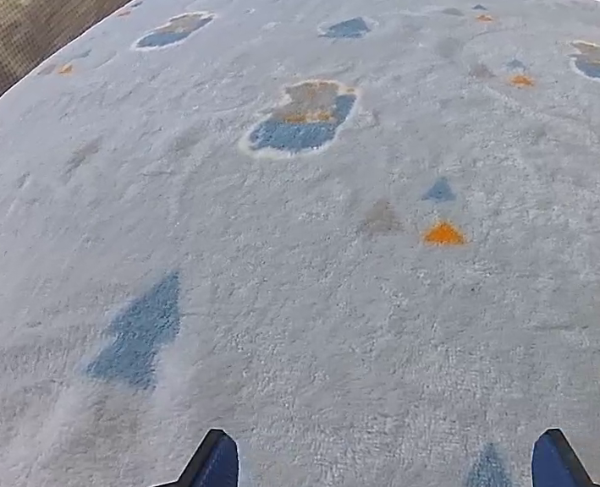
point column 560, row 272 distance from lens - 18.8 cm
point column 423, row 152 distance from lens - 25.1 cm
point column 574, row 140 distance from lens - 25.8 cm
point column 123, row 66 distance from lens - 37.0 cm
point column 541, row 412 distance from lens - 14.5 cm
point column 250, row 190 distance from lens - 23.8 cm
